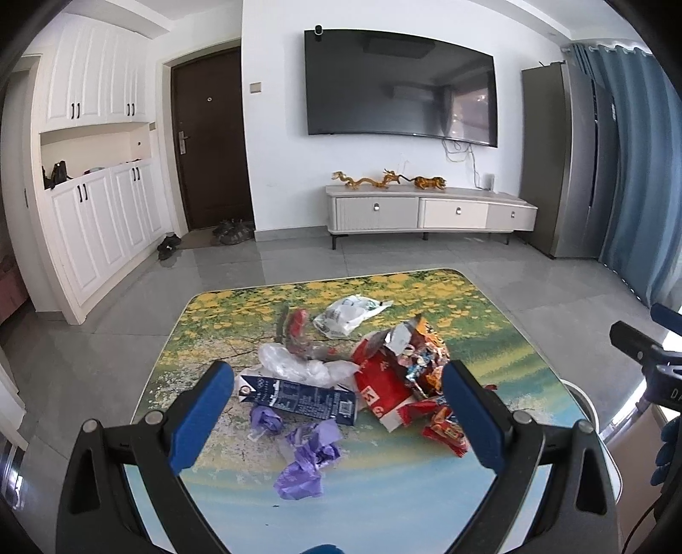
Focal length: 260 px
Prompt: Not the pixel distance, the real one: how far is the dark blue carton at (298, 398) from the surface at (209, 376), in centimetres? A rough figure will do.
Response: Roughly 19 centimetres

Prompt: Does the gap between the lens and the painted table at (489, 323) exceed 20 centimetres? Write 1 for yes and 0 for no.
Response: 1

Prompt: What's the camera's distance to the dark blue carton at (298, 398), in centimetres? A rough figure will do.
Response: Roughly 26 centimetres

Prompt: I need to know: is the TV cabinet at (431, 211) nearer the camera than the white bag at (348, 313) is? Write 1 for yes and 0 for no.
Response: 0

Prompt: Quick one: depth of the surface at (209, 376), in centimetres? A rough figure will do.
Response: Roughly 9 centimetres

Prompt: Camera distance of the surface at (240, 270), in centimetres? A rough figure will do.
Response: Roughly 165 centimetres

